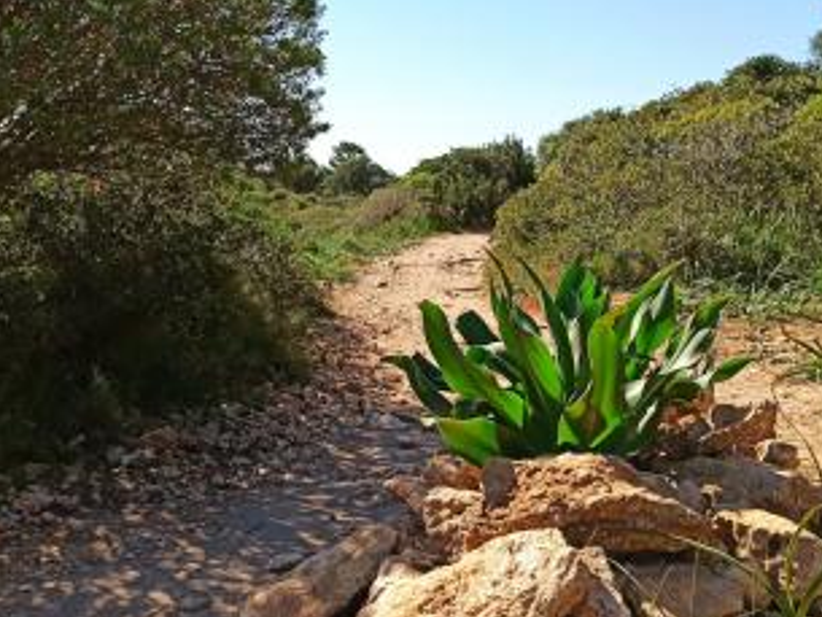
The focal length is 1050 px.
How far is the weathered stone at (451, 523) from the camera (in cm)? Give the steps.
Opposite edges: (448, 487), (448, 560)
Physical size ≈ 24.1 cm
Apparent size = 560 - 487 = 73 px
Depth = focal length * physical size / apparent size = 1050 * 24.1 / 73 = 346.6 cm
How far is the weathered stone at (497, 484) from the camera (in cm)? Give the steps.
Opposite edges: (499, 458), (499, 508)
Physical size ≈ 15.6 cm
Apparent size = 508 - 458 = 50 px
Depth = focal length * physical size / apparent size = 1050 * 15.6 / 50 = 327.6 cm
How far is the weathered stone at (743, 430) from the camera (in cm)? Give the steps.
Opposite edges: (699, 453), (778, 408)
Physical size ≈ 34.5 cm
Apparent size = sqrt((778 - 699)^2 + (453 - 408)^2) = 91 px
Depth = focal length * physical size / apparent size = 1050 * 34.5 / 91 = 398.1 cm
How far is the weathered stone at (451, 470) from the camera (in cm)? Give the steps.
Opposite edges: (423, 468), (481, 474)
Physical size ≈ 21.6 cm
Apparent size = sqrt((481 - 423)^2 + (474 - 468)^2) = 58 px
Depth = focal length * physical size / apparent size = 1050 * 21.6 / 58 = 391.0 cm
